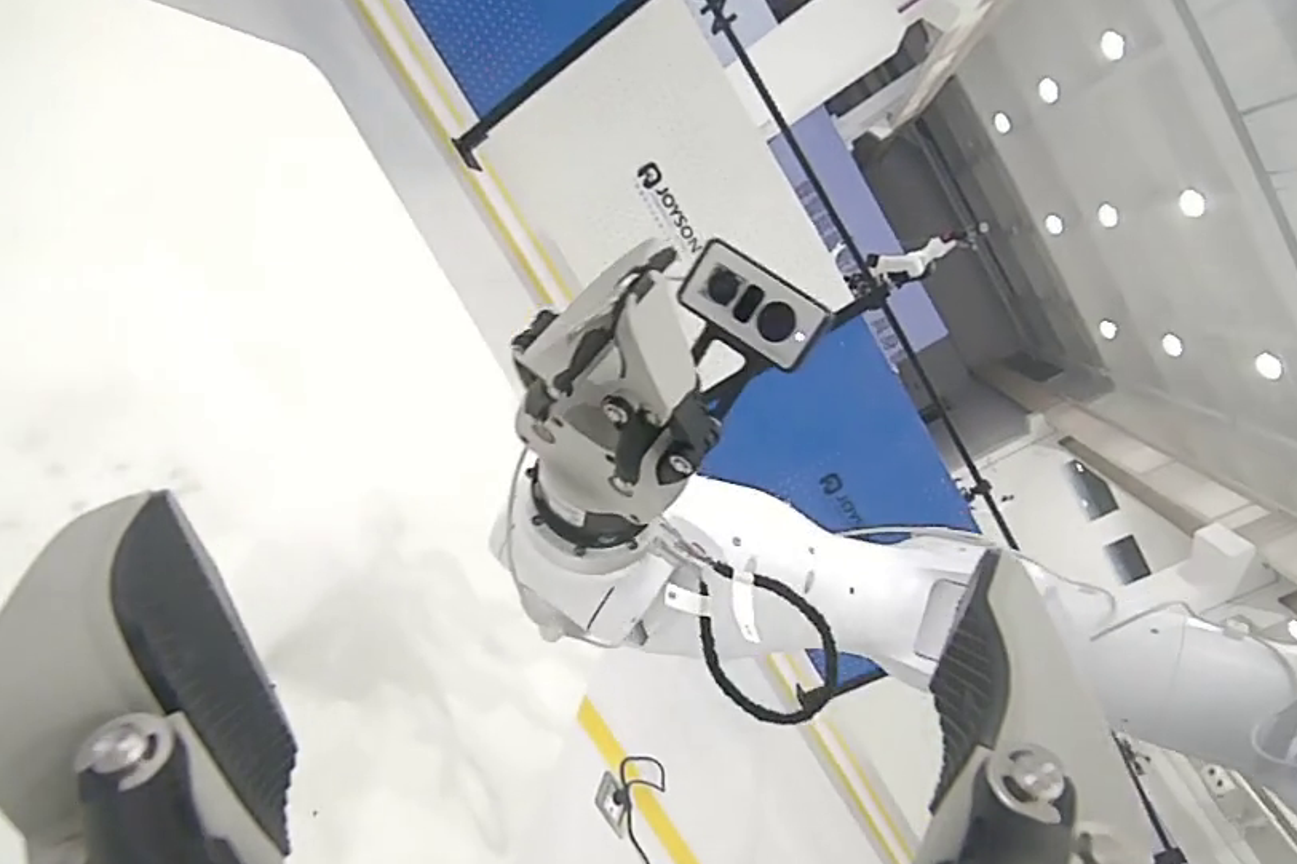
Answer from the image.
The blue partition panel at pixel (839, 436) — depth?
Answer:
117.6 inches.
